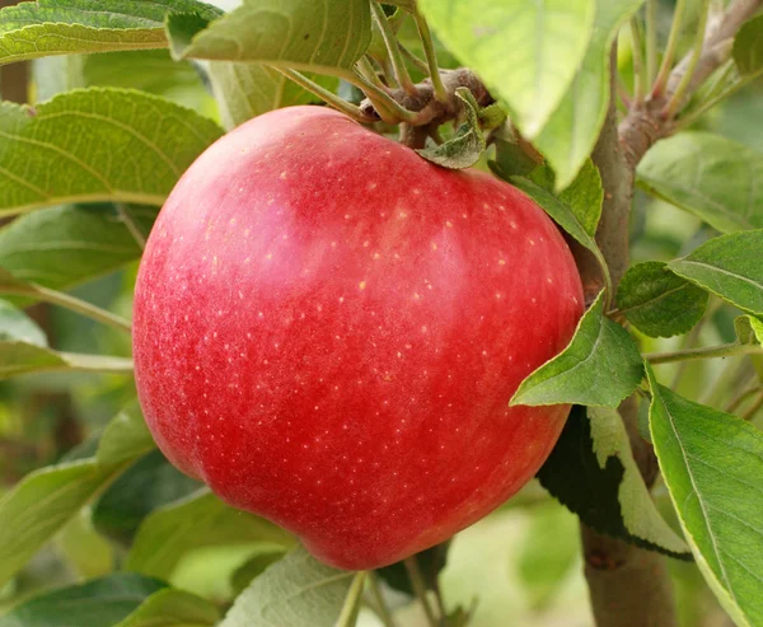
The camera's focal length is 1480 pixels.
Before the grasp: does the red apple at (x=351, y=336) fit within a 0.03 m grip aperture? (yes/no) no
